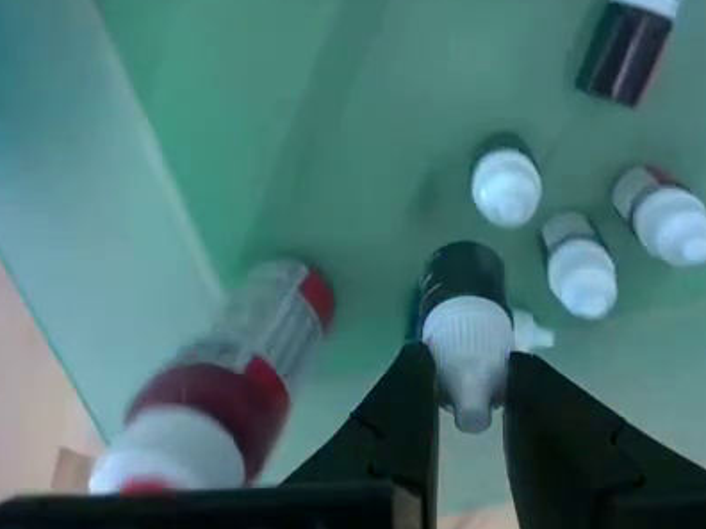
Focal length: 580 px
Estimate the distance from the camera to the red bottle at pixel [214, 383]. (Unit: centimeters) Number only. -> 13.3
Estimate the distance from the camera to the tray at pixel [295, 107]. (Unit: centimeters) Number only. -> 18.2
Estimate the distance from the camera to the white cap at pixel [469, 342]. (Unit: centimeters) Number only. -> 10.0
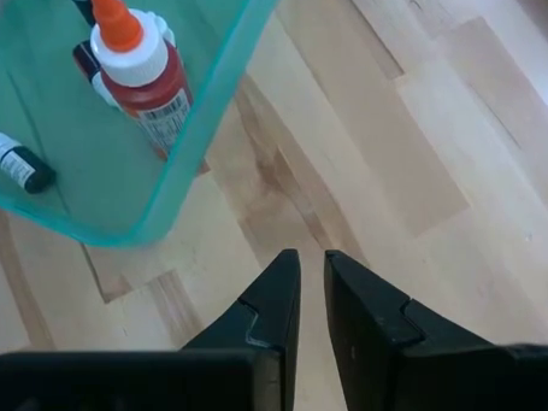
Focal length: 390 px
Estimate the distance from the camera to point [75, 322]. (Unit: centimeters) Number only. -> 22.1
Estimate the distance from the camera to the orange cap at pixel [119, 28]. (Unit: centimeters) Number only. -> 14.6
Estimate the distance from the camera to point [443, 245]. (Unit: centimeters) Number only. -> 23.5
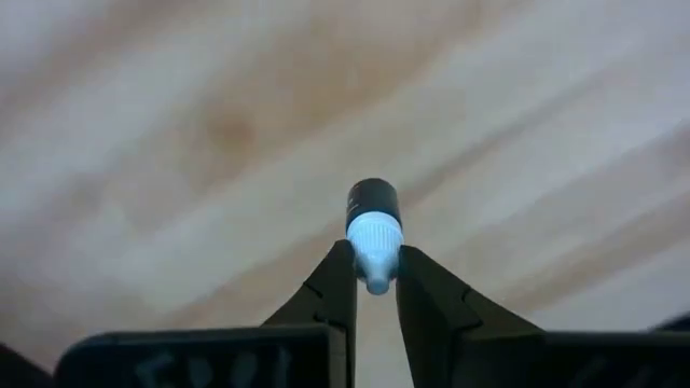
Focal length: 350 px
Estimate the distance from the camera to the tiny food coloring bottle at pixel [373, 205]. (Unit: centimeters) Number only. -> 10.8
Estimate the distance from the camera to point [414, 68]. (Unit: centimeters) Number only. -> 14.9
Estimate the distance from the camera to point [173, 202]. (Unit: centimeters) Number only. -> 16.5
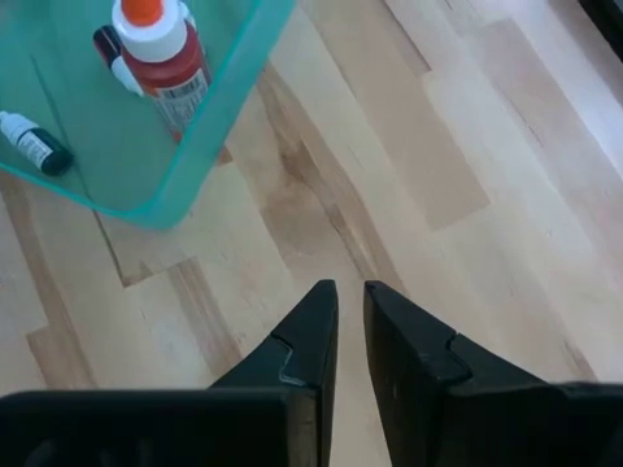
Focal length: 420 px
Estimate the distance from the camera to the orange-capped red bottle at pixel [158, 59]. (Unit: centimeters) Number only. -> 17.6
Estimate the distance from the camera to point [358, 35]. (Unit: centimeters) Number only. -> 28.5
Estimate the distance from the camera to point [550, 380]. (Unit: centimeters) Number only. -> 24.0
